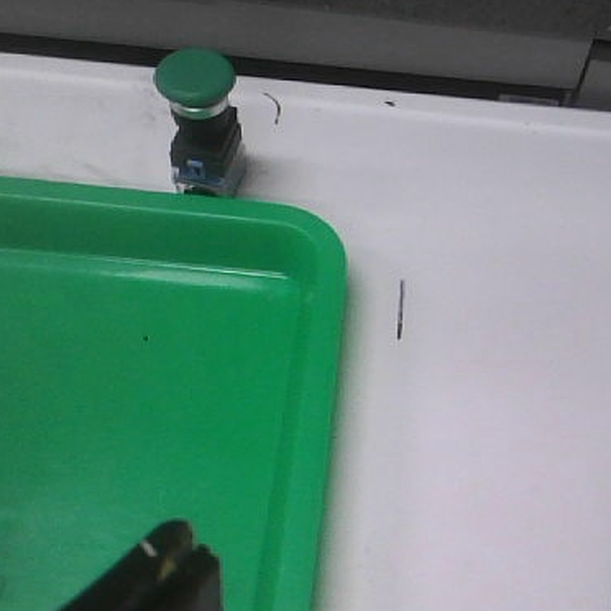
1. For the fingertips to meet the green button seen at 192,78, what sideways, vertical and forward/back shift is required? [centimetres] Return JSON. Count left and down and forward as positive.
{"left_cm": 10.2, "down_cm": -5.8, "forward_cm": 30.8}
